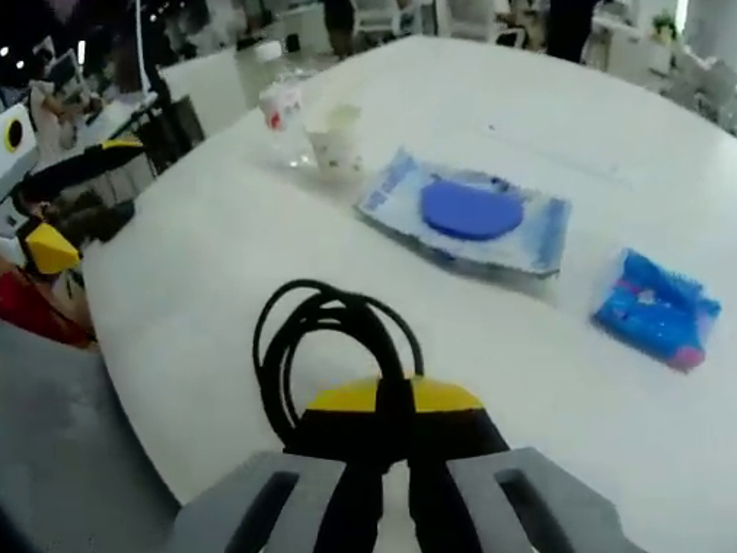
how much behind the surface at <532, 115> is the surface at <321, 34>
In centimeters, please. 288.6
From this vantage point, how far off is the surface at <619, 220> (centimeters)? 26.1
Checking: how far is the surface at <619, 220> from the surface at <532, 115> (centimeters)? 25.5
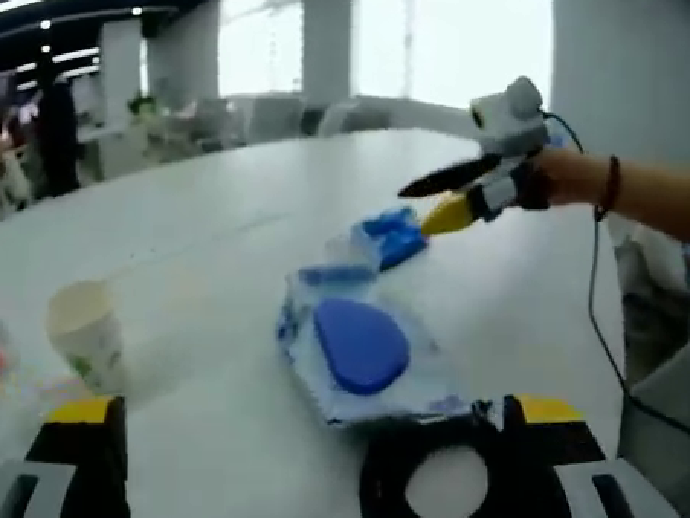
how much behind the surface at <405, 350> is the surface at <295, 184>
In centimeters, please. 44.8
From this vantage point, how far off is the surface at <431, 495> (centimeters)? 16.6
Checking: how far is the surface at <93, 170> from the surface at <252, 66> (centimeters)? 222.9
